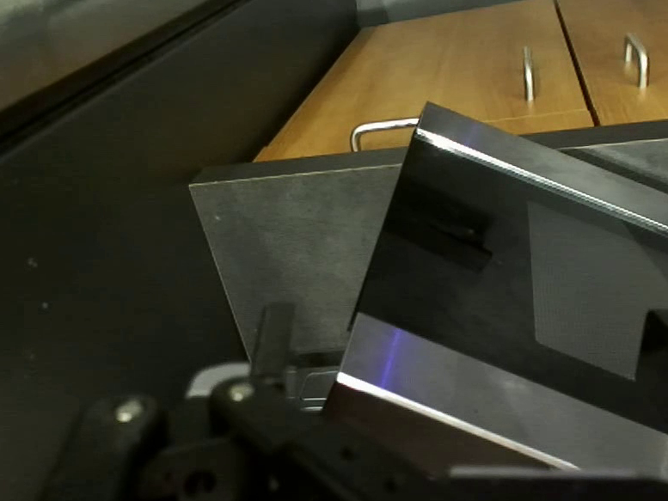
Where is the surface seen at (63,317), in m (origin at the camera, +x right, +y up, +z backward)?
(-0.177, -0.044, -0.418)

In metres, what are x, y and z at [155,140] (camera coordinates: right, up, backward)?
(-0.150, 0.092, -0.539)

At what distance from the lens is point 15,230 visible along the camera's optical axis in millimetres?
382

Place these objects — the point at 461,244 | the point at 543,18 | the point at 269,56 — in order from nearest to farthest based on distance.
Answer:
the point at 461,244, the point at 269,56, the point at 543,18

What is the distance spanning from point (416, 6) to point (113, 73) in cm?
97.0

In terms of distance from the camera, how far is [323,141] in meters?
0.739

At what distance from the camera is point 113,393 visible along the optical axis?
0.463 m

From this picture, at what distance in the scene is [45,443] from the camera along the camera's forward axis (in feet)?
1.299

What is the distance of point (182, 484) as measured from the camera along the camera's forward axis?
11.2cm

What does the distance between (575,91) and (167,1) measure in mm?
436

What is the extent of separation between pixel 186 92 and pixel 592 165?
365 mm

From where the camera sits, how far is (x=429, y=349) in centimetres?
24.4

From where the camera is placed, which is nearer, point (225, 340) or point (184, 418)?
point (184, 418)

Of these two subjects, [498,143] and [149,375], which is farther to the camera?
[149,375]

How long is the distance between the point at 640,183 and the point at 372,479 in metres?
0.428

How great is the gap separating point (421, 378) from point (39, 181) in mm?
293

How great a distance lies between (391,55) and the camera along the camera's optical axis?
104.5cm

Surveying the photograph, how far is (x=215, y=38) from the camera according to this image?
2.193 feet

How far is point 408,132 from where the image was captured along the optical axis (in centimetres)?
60.9

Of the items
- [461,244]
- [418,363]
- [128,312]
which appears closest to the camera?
[418,363]

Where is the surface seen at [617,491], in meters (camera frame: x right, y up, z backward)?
(0.042, -0.036, -0.091)

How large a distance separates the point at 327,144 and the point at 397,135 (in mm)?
130
